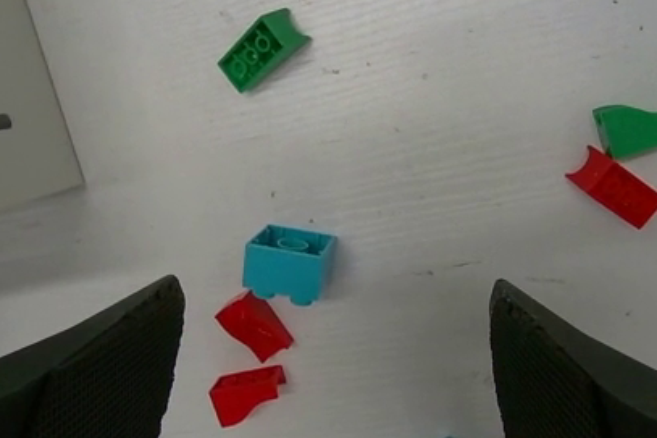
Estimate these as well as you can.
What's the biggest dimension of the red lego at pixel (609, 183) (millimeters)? 34 mm
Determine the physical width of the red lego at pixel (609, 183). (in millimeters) 15 mm
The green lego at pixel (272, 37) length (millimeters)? 35 mm
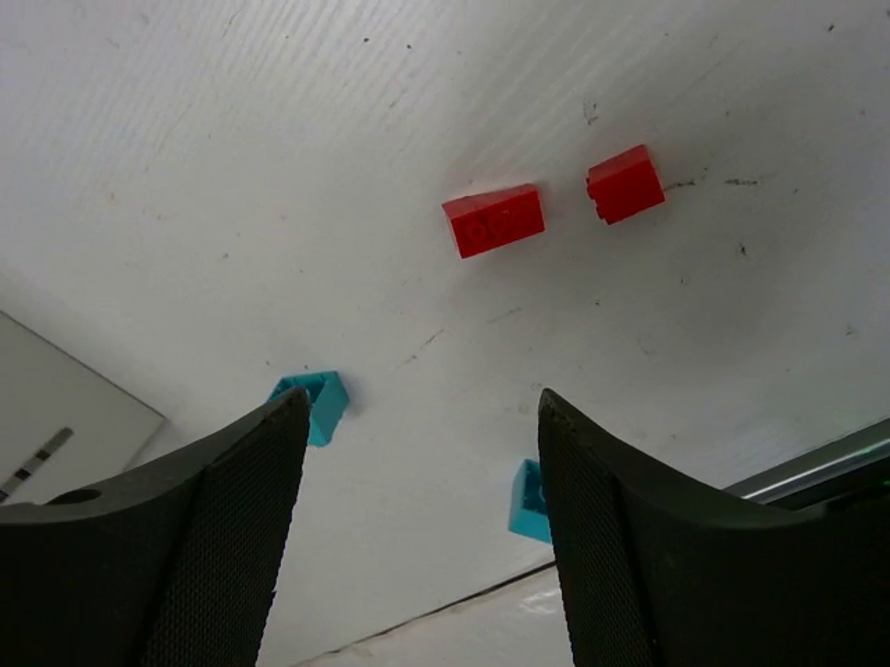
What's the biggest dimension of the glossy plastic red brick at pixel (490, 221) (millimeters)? 31 mm
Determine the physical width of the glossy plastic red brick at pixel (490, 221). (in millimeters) 19 mm
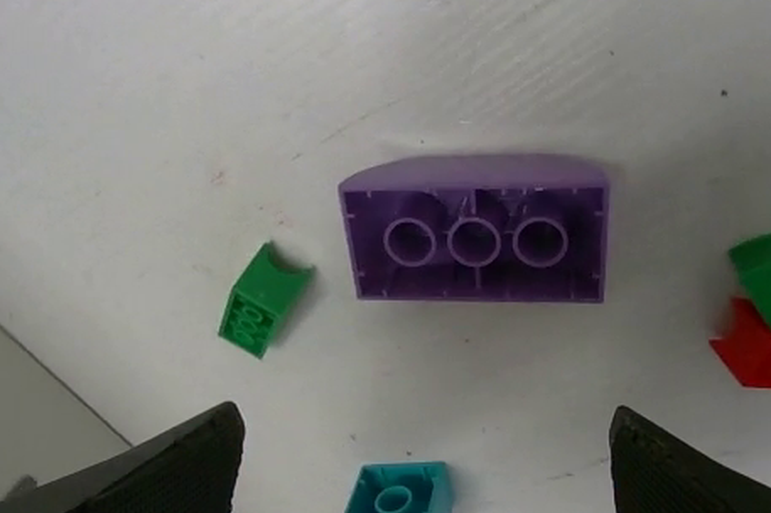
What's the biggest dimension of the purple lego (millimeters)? 63 mm
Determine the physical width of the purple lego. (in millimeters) 36 mm
